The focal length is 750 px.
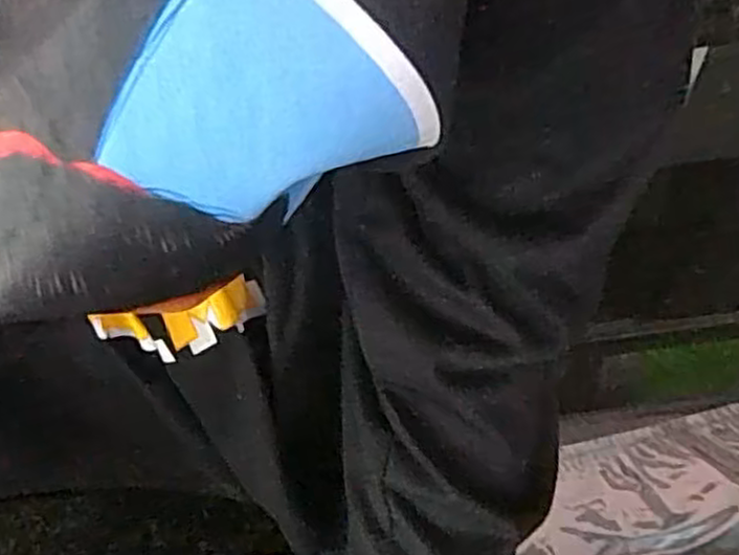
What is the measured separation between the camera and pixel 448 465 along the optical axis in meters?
0.279

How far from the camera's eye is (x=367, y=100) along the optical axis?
13.4 centimetres

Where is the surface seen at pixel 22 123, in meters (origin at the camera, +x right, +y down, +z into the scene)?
(-0.060, -0.026, 0.129)

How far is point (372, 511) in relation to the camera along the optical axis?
0.301 metres

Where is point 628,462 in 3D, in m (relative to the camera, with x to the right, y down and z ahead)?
(0.153, 0.114, 0.454)

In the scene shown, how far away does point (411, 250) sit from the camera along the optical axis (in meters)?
0.271

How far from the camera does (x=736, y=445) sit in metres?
0.461

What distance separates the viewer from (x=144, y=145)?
0.129 m

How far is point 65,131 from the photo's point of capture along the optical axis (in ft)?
0.418

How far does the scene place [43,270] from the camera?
5.38 inches

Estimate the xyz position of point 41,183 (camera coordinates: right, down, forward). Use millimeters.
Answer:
(-58, -16, 131)

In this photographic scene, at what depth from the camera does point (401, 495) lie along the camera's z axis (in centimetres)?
29.0
